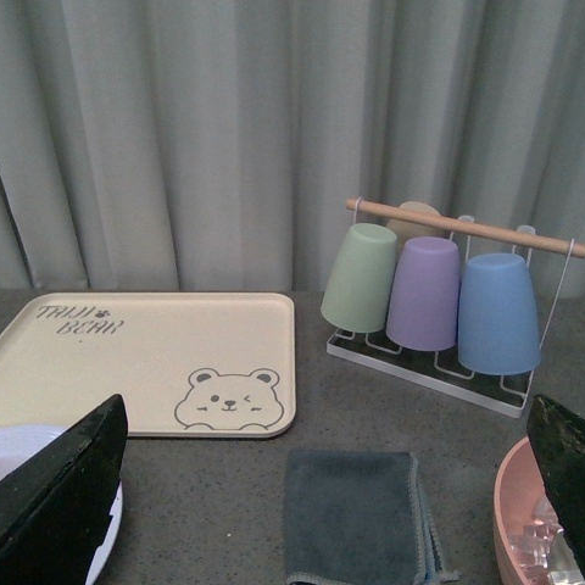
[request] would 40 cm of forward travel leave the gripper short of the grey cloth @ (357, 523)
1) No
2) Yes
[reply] 1) No
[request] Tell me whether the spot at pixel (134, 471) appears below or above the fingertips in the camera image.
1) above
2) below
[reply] 2) below
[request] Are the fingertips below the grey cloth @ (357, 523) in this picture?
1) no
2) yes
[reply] 1) no
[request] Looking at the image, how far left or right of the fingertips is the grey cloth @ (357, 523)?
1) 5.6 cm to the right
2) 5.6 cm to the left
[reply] 1) 5.6 cm to the right
